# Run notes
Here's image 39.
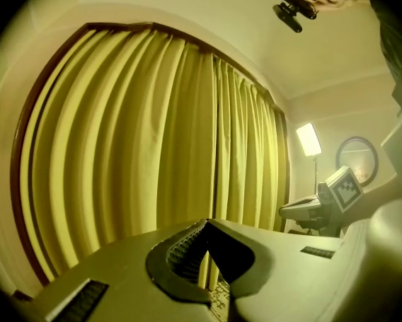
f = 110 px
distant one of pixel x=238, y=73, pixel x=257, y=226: pixel x=238, y=73
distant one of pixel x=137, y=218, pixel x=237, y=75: pixel x=237, y=75
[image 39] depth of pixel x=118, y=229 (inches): 16.5
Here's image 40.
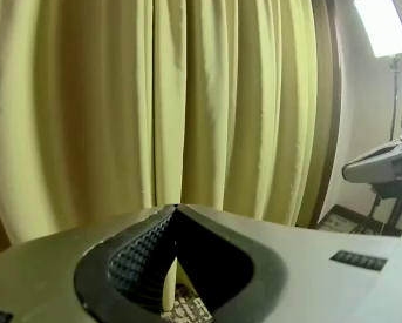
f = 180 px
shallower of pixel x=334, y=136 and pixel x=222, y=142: pixel x=222, y=142
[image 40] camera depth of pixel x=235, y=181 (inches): 35.8
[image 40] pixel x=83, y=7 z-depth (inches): 12.5
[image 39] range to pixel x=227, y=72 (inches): 38.7
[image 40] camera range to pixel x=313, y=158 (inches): 48.6
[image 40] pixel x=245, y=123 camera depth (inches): 32.3
